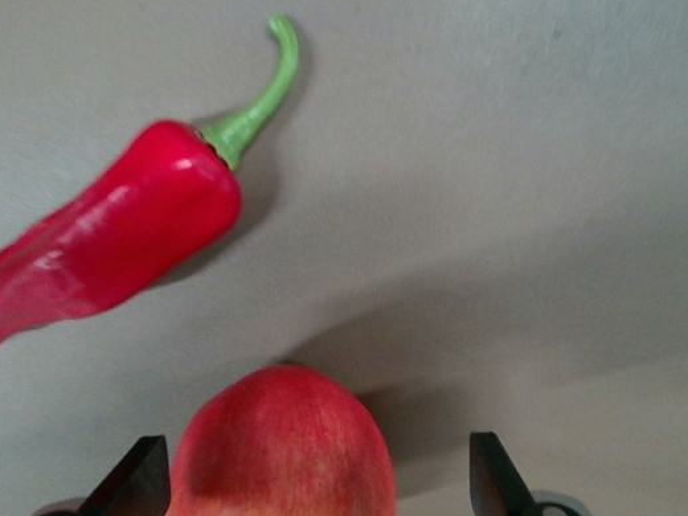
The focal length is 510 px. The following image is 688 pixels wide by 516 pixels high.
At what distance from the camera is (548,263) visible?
0.182 meters

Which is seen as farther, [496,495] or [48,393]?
[48,393]

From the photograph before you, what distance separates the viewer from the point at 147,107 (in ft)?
0.600

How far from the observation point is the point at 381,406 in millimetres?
201

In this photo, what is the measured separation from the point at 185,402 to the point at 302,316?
6.3 cm

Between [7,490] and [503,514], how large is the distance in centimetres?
22.4

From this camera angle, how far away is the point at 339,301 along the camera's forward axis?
19.3 cm

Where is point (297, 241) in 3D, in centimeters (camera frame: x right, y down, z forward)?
(-1.7, -0.6, 18.9)

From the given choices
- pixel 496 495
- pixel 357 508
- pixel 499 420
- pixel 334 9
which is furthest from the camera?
pixel 499 420

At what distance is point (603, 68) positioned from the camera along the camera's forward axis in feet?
0.540

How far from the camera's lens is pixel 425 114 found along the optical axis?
174 millimetres

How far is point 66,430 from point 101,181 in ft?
0.406

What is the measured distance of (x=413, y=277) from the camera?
188 mm

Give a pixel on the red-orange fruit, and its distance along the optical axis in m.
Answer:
[282,466], 0.143 m

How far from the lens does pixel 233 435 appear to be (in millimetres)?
150

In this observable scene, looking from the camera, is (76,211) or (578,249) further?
(578,249)

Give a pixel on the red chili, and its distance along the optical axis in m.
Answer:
(99,249), 0.159 m

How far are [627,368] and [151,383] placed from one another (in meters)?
0.186

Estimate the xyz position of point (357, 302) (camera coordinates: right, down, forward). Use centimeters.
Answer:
(0.5, 1.7, 19.2)
